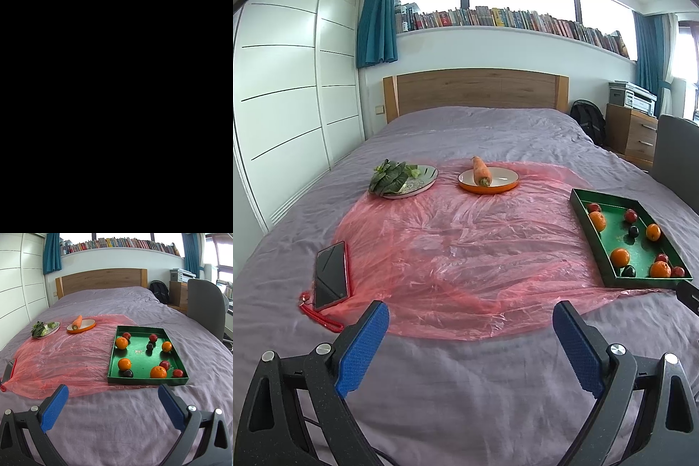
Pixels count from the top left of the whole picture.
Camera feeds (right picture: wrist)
Query: Quick one: the purple cover @ column 467, row 394 nearer the lens than the wooden headboard @ column 474, row 90? Reply YES or NO.
Result: YES
Query: Quick one: the phone @ column 331, row 274 nearer the lens than pixel column 562, row 100? Reply YES or NO.
Result: YES
Query: Quick one: pixel column 448, row 240 nearer the lens than pixel column 489, row 116? Reply YES or NO.
Result: YES
Query: Quick one: the pink plastic sheet @ column 453, row 258 nearer the lens than pixel column 603, row 143? Reply YES or NO.
Result: YES
Query: Quick one: pixel column 461, row 57 nearer the lens than pixel column 578, row 180? Reply YES or NO.
Result: NO
Query: Let me check the distance from the phone @ column 331, row 274 to the purple cover @ column 467, row 394.
Result: 30.4 cm
